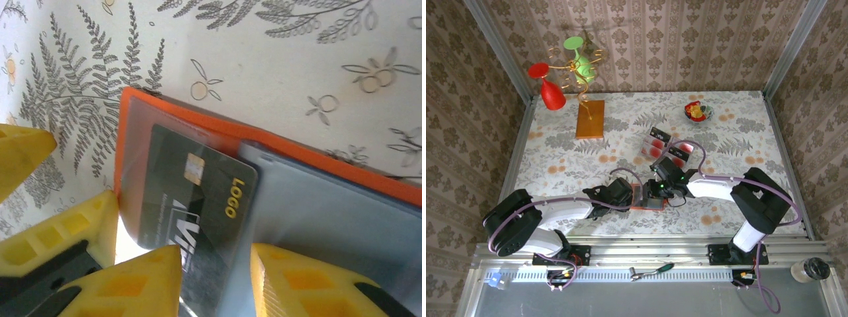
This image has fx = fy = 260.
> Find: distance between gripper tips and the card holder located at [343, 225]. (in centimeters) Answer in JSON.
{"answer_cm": 4.4}
